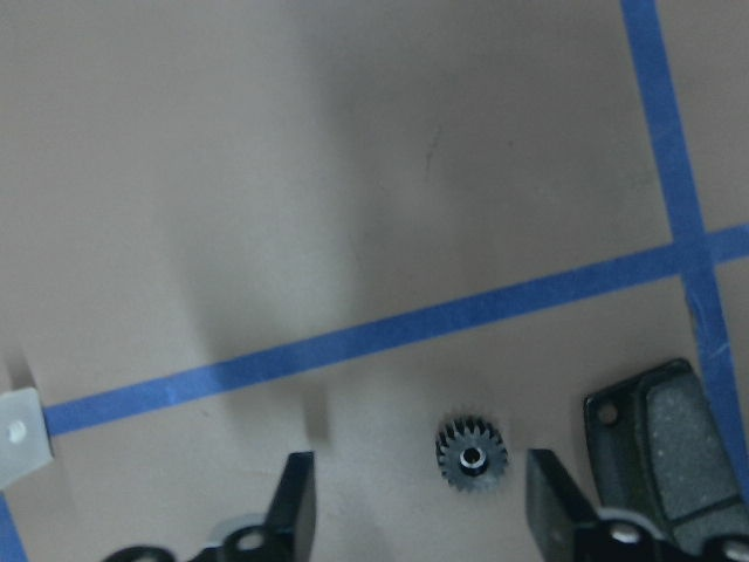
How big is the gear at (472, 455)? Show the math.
Physical span ≈ 2.3 cm
Endpoints: (472, 416), (472, 489)
Span in the image = 489 - 416 = 73 px
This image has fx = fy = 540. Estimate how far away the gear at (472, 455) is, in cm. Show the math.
Depth = focal length * physical span / span in the image = 540 * 2.3 / 73 = 17.0 cm
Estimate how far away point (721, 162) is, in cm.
16.5
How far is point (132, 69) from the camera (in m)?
0.164
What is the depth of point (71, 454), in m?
0.178
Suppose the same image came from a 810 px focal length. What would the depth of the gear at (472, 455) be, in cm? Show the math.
Depth = focal length * physical span / span in the image = 810 * 2.3 / 73 = 25.5 cm
